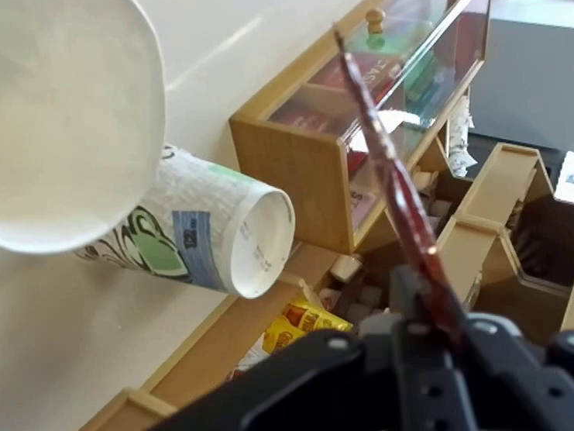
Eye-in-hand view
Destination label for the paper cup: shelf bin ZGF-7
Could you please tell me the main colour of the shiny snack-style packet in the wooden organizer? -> Yellow
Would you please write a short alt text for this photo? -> A robot gripper reaches over a counter with patterned paper cups, a wooden box and an organizer holding packets.
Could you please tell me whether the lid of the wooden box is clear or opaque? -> Clear
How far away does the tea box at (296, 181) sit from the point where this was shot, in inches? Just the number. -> 17.1
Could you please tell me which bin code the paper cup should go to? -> ZGF-7
